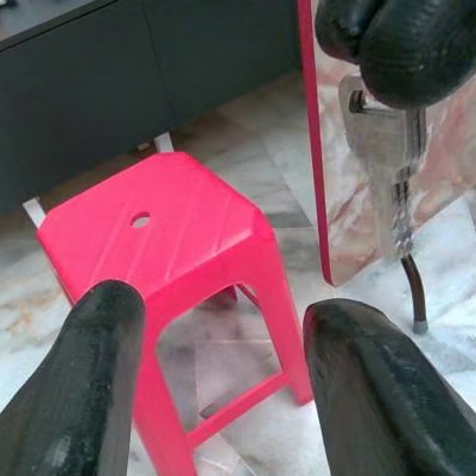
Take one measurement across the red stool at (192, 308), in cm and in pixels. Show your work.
Physical size ~ 44.4 cm
Edges: (123, 171), (245, 411)
Size in pixels = sqrt((245 - 123)**2 + (411 - 171)**2) = 269 px
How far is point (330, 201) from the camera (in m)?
0.654
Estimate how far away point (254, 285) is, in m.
0.664
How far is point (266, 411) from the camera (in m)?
0.918
